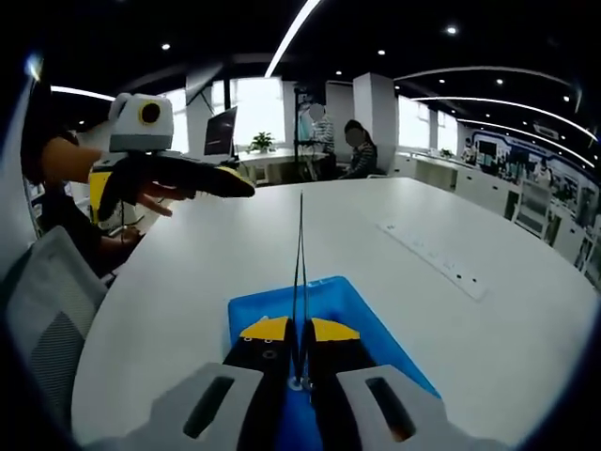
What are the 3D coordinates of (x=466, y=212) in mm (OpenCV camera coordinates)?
(566, -57, 507)

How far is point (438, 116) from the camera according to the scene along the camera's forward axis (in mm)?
4370

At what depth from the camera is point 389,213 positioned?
0.491 meters

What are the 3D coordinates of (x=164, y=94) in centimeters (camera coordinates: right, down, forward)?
(-312.3, -307.9, 290.6)

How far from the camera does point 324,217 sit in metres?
0.480

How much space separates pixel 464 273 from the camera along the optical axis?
0.249 m

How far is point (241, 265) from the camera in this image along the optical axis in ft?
1.014

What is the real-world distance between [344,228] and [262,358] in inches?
14.71

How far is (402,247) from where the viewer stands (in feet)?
1.124

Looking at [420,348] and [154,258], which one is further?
[154,258]

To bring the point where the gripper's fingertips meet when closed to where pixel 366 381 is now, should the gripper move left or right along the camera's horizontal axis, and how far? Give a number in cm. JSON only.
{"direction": "right", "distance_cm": 1.8}

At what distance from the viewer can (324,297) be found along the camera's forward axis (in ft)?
0.661

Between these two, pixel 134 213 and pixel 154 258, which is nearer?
pixel 154 258

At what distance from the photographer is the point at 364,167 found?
6.357 ft

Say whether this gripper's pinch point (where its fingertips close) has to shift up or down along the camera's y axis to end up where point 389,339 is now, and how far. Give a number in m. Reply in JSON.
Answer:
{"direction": "down", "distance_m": 0.026}

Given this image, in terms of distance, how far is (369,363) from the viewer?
61mm

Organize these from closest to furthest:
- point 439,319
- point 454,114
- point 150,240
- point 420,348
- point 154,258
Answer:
point 420,348, point 439,319, point 154,258, point 150,240, point 454,114

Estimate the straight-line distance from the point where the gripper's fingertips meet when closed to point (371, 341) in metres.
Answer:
0.074

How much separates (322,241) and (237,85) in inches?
179.76

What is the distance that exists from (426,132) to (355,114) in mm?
2557

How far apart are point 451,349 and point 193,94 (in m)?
1.241

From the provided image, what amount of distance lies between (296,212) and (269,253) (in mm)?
194

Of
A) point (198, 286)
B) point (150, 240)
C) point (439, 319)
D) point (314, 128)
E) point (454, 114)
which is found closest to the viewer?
point (439, 319)

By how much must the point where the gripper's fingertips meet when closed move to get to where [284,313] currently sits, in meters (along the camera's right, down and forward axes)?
(-0.022, 0.024, 0.065)

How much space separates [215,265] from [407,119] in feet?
18.934

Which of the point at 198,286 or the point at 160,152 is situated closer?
the point at 160,152

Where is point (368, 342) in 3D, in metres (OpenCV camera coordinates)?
(0.061, 0.104, 0.154)
